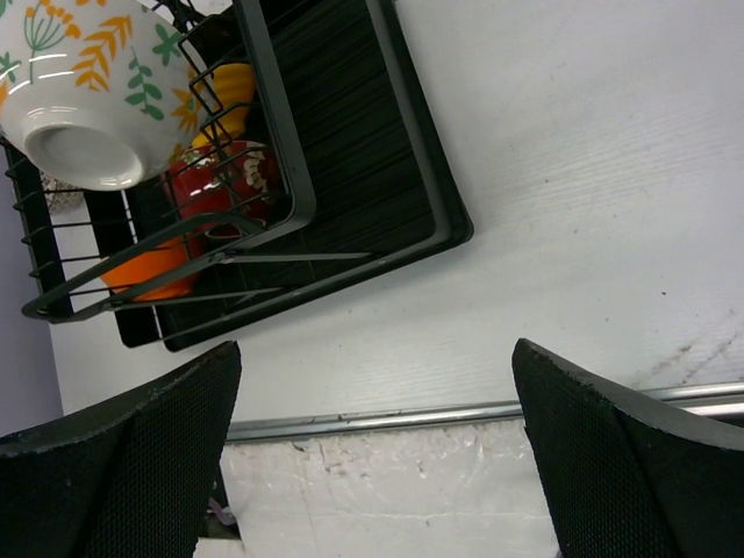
fingertips → the flowered bowl at pixel 99,105 (cm) = 17.2
end effector to the orange bowl at pixel 151,264 axial (cm) = 22.9
L/R offset from the gripper to the dish rack at pixel 367,202 (cm) = left by 1.3
L/R offset from the gripper to the orange bowl at pixel 151,264 (cm) = left by 23.1
forward end effector travel left to the red bowl at pixel 200,180 (cm) = 24.4
